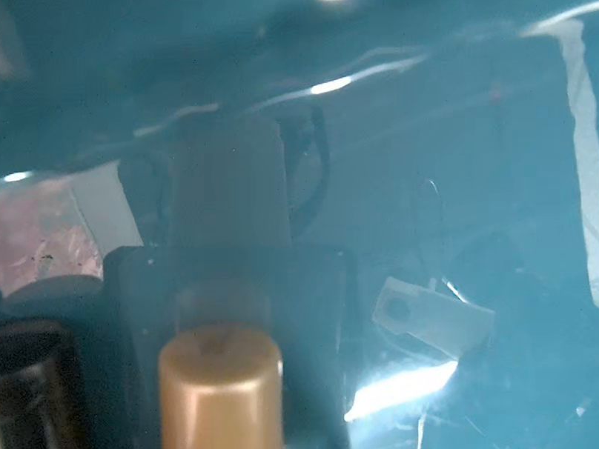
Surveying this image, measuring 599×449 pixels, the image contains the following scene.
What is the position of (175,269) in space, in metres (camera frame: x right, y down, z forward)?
(-0.022, 0.007, 0.083)

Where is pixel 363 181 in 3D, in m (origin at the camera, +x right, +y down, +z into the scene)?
(0.010, -0.006, 0.084)

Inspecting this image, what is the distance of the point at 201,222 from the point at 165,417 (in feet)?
0.10

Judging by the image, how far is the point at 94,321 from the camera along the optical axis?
0.272 ft

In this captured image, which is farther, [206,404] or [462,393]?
[462,393]

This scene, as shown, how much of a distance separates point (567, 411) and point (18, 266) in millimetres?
104

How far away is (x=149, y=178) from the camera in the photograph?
7.9cm

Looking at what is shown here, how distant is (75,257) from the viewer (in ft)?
0.26

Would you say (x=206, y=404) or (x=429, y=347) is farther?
(x=429, y=347)

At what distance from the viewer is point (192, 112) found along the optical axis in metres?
0.08

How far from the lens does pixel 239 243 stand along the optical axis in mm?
84

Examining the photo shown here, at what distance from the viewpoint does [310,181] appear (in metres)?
0.08

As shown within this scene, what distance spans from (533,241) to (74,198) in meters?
0.08

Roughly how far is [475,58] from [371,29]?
0.054 feet

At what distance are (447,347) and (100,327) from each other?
6.2 cm

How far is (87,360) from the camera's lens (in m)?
0.09

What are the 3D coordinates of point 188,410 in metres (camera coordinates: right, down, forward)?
(-0.016, 0.025, 0.069)

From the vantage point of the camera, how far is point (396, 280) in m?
0.09

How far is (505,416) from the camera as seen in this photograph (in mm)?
99
